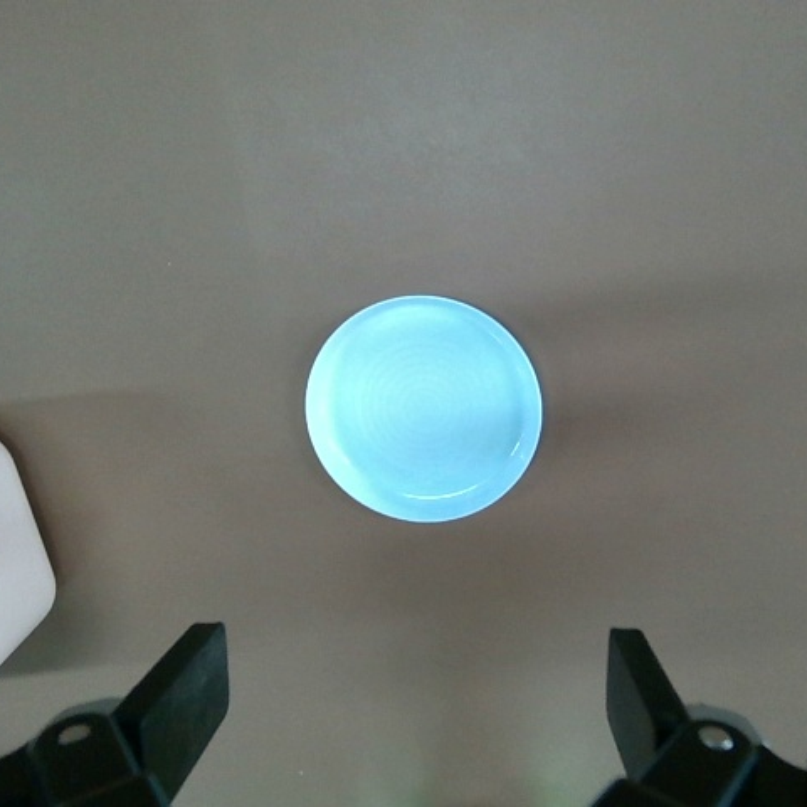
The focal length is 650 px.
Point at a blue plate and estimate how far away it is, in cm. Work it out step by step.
Pixel: (422, 394)
Edges: (306, 409), (542, 409)
Span in the image = 542 − 306 = 236 px
Physical span ≈ 18.6 cm
Distance = focal length × physical span / span in the image = 650 × 18.6 / 236 = 51.2 cm
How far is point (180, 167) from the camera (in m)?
0.483
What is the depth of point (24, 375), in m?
0.535
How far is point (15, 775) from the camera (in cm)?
10.2
